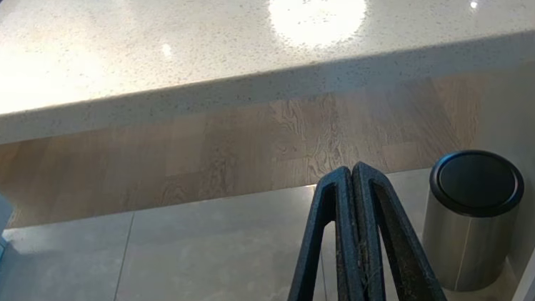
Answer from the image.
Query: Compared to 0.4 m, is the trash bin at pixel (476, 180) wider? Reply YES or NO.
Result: NO.
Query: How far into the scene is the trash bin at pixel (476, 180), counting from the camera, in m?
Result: 1.042 m or so.
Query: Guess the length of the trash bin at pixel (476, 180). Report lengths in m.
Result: around 0.358 m
